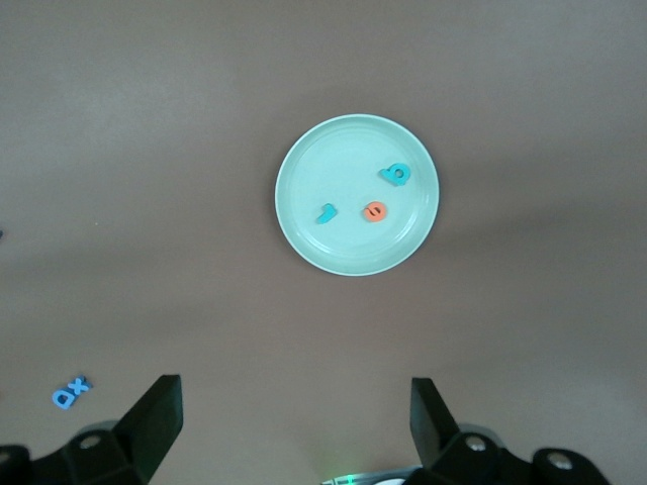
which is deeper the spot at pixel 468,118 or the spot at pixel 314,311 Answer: The spot at pixel 314,311.
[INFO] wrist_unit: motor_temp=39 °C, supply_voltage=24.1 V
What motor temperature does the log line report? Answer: The log line reports a motor temperature of 39 °C.
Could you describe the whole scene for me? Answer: A light turquoise plate sits on a plain greyish-brown surface, with two teal pieces and one orange piece on it. A couple of small blue letter-like pieces lie off to the lower left. Two dark gripper fingers reach in from the bottom, and part of an object with a green glow shows at the lower edge.
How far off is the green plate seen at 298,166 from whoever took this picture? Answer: Approximately 478 millimetres.
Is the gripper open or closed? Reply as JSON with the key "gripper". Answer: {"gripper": "open"}
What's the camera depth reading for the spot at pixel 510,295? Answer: Approximately 539 millimetres.
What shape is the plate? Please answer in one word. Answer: Round
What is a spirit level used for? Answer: A spirit level is used to check whether a surface is perfectly horizontal or vertical.
